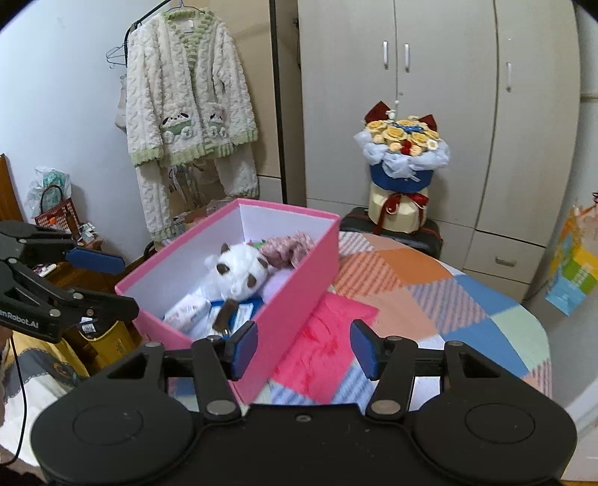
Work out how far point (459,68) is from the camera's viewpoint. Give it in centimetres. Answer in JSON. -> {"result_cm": 62.3}
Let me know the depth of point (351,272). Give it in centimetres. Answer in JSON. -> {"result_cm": 49.1}
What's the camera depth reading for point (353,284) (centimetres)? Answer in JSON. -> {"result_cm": 46.5}
